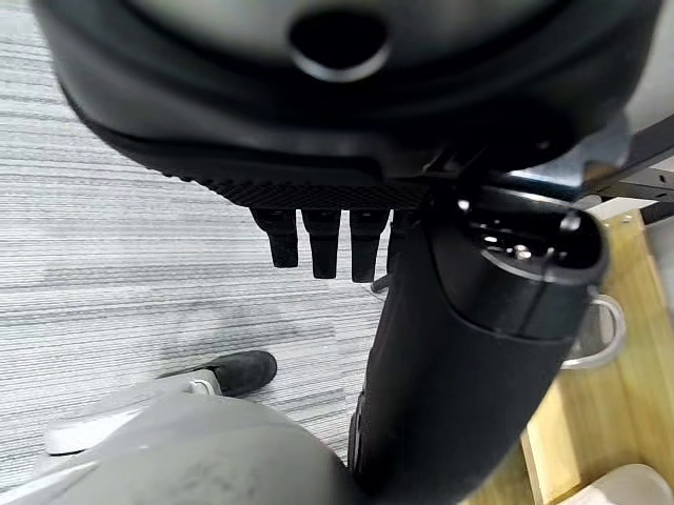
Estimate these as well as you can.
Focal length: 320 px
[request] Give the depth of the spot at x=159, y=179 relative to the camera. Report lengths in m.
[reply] 0.515 metres
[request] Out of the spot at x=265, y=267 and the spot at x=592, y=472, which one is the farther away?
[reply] the spot at x=265, y=267
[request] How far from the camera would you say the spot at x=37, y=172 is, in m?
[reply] 0.461 metres
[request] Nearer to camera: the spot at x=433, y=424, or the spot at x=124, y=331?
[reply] the spot at x=433, y=424
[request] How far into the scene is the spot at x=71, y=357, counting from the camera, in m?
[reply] 0.444 metres
